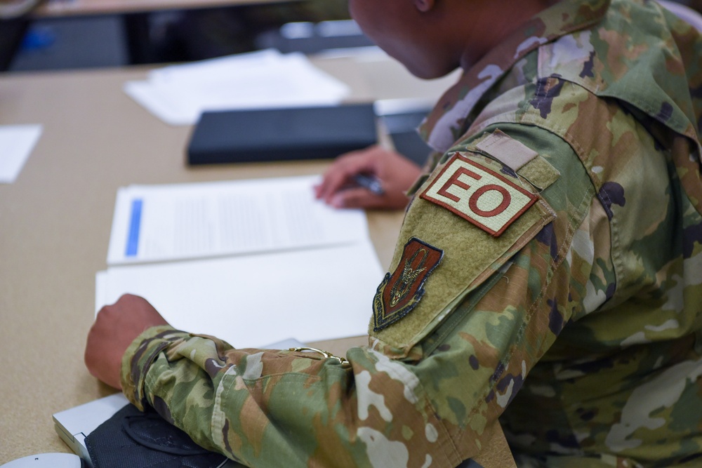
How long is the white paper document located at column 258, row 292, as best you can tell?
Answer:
278 millimeters
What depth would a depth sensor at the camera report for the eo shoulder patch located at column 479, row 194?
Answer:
791 millimeters
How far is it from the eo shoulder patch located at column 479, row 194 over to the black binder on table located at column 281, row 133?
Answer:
557 millimeters
